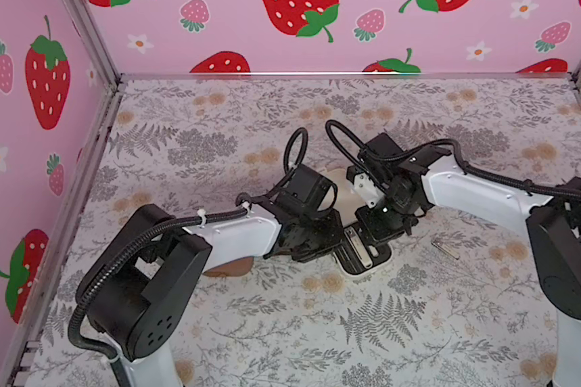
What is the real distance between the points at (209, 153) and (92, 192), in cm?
25.0
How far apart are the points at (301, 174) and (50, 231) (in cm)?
58.9
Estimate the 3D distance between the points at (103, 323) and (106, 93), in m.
0.893
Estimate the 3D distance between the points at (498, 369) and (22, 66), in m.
0.987
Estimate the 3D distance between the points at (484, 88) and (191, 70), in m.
0.736
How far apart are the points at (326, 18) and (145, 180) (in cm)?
53.5
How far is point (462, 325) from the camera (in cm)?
85.3
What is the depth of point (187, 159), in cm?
107.8
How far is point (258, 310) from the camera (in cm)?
87.0
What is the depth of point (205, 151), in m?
1.090
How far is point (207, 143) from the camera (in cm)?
111.0
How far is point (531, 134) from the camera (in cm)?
112.1
